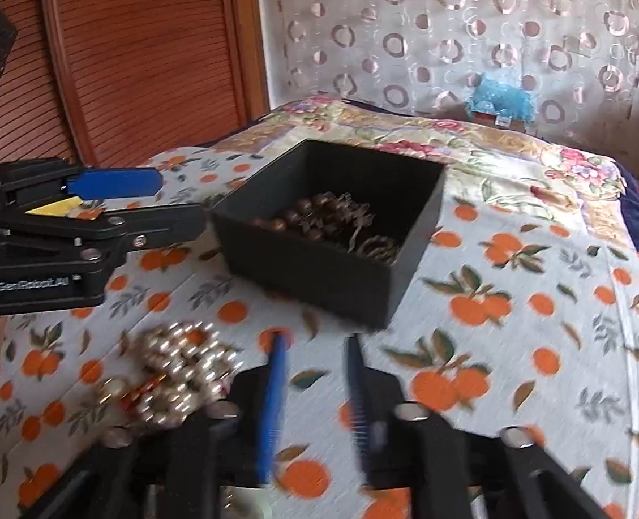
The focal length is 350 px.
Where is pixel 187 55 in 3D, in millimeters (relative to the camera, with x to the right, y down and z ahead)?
(-444, -692, 973)

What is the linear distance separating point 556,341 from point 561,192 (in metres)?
0.91

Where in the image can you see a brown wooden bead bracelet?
(303, 219)

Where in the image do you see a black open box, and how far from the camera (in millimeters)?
(317, 266), 197 millimeters

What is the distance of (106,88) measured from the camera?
0.75 m

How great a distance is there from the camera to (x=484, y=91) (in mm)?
1635

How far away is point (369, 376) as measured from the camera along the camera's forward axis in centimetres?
9.6

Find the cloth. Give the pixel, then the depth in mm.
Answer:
(544, 329), 193 mm

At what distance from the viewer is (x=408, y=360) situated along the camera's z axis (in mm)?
191

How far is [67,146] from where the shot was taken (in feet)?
2.41

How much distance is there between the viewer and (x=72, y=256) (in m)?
0.09

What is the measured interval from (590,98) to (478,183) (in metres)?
1.28

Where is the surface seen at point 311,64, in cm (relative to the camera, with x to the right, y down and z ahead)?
(-5.2, -126.1, 200.5)

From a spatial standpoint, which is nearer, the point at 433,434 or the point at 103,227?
the point at 433,434

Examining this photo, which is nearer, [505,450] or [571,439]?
[505,450]

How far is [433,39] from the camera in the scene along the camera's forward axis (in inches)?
62.71

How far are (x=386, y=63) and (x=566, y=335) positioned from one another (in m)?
2.04

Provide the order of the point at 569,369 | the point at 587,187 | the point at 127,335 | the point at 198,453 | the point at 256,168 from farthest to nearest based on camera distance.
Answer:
the point at 587,187, the point at 256,168, the point at 127,335, the point at 569,369, the point at 198,453

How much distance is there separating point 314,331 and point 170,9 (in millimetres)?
1148

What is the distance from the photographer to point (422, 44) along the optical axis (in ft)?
5.37
